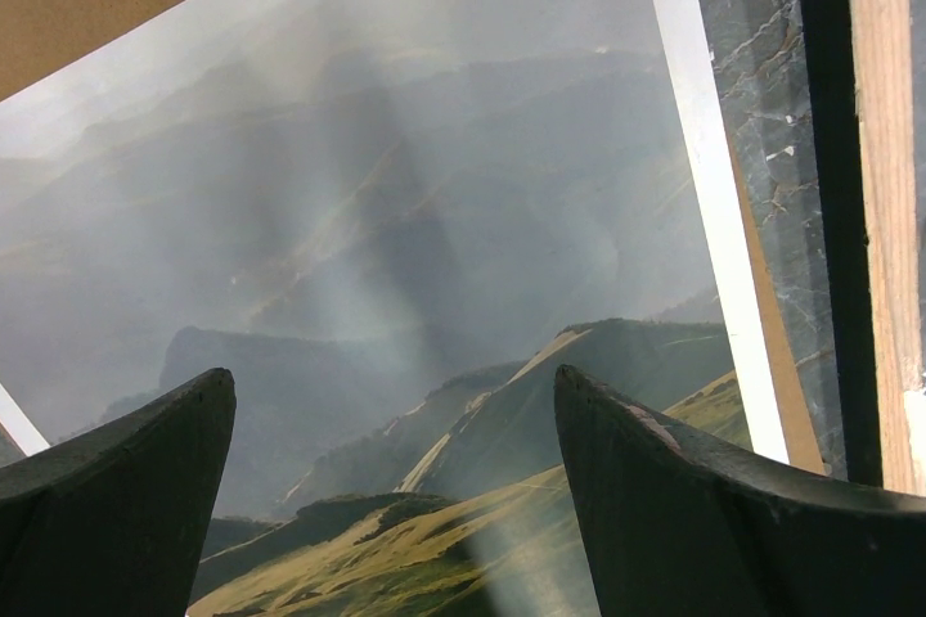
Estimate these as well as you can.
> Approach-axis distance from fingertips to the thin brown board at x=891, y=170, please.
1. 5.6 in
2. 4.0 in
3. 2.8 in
3
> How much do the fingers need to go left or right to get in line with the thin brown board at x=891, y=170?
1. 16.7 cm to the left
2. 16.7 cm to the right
2
